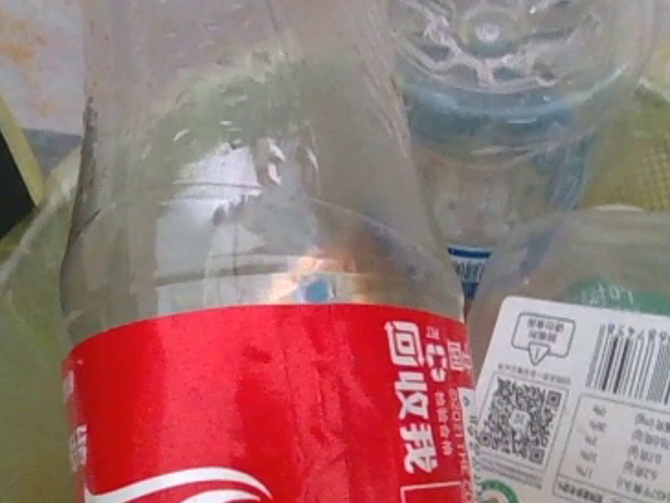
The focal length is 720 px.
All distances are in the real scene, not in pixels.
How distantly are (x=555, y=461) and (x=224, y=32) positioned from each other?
104 millimetres

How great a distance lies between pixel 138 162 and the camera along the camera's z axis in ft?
0.299

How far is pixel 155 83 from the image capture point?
0.095m

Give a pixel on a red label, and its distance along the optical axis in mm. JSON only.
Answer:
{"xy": [278, 417], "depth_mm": 75}

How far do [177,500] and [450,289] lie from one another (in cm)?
4.4

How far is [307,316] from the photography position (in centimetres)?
7.9

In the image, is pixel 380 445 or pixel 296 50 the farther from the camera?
pixel 296 50

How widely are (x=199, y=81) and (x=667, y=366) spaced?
106 mm

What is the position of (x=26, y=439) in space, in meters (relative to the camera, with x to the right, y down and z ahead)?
(-0.079, 0.048, 0.178)

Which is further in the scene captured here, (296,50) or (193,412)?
(296,50)

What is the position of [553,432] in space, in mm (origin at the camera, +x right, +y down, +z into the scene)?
(44, 37, 146)

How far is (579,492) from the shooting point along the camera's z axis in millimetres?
139

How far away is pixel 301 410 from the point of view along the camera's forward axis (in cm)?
7.6

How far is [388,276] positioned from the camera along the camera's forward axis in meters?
0.086

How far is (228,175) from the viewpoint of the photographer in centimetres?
8.8

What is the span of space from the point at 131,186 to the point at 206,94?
0.050 feet

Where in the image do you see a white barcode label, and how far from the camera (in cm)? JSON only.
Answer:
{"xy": [643, 417], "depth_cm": 14.0}

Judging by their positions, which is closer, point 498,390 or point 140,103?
point 140,103

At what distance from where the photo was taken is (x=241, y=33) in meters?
0.096
